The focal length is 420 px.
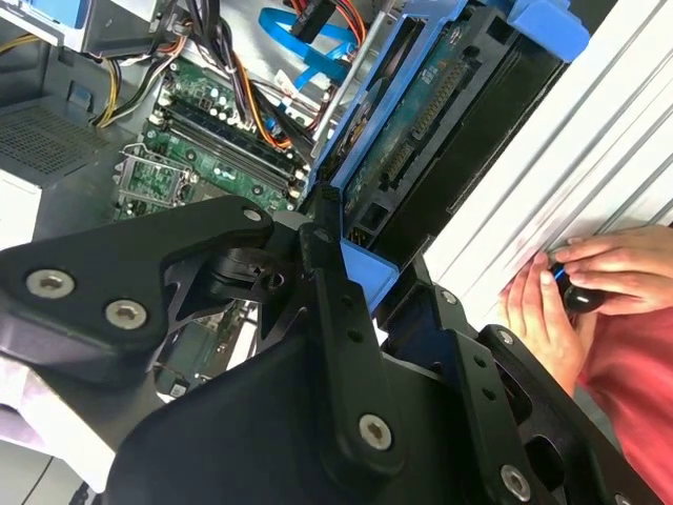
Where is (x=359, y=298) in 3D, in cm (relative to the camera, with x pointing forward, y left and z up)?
(9.2, -0.5, -1.1)

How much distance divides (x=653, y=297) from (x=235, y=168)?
439mm

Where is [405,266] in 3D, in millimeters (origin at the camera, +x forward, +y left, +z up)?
(132, -22, -5)

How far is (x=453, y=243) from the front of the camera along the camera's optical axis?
1.577 ft

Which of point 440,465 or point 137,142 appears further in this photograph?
point 137,142

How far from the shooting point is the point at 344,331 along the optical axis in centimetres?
8.0

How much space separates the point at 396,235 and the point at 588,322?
452mm

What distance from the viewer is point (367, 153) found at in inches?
5.53

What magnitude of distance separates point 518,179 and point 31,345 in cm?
45.8

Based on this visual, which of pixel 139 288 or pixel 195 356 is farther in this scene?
pixel 195 356

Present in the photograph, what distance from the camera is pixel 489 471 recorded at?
0.213 ft

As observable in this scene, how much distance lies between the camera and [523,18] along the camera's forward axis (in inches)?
3.77

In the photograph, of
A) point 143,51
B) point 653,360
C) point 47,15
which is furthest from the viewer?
point 653,360

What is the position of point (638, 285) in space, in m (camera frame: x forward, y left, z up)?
(0.407, -0.300, -0.035)

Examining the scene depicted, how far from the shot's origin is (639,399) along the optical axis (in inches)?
23.98

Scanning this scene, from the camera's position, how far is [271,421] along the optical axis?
0.07 meters

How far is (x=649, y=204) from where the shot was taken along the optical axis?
1.465 feet

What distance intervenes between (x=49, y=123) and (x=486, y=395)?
1.406ft

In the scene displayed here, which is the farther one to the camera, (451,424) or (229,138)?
(229,138)

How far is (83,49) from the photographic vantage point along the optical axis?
0.25m

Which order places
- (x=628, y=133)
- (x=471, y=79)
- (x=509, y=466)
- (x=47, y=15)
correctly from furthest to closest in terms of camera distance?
(x=628, y=133)
(x=47, y=15)
(x=471, y=79)
(x=509, y=466)

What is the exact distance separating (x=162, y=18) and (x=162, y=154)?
147mm

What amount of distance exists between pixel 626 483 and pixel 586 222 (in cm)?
44.7
